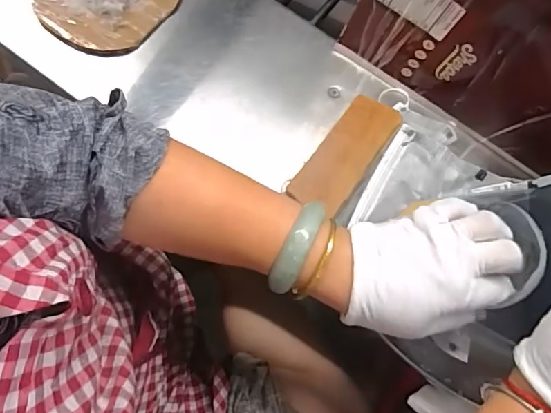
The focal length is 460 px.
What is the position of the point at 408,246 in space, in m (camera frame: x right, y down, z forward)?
(0.089, 0.026, 0.322)

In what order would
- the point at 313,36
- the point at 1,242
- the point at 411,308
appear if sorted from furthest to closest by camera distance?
the point at 313,36 > the point at 411,308 > the point at 1,242

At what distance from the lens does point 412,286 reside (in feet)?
1.000

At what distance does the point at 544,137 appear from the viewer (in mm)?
463

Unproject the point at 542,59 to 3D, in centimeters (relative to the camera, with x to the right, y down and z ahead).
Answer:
(21.8, -12.3, 38.7)

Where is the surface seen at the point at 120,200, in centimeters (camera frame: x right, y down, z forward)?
(-10.4, -0.4, 29.7)

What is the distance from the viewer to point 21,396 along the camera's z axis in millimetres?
238

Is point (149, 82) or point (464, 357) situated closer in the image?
point (464, 357)

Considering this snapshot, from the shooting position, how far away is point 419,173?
1.403 feet

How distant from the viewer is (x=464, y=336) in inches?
16.33

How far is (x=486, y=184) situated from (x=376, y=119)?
0.126 metres

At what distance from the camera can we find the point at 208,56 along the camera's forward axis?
49.8cm

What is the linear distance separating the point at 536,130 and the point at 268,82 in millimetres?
268

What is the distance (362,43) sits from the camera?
1.616 ft

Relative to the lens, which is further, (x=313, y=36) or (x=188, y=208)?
(x=313, y=36)

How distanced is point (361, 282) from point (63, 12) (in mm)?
425

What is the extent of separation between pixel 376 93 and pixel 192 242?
0.304 metres

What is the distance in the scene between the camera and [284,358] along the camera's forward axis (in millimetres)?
558

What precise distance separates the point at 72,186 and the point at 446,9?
0.341 meters

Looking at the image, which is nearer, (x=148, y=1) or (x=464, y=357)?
(x=464, y=357)

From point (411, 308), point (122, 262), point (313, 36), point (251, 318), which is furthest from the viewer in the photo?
point (251, 318)

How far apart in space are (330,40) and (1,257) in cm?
42.1

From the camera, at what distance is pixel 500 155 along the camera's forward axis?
1.698 ft
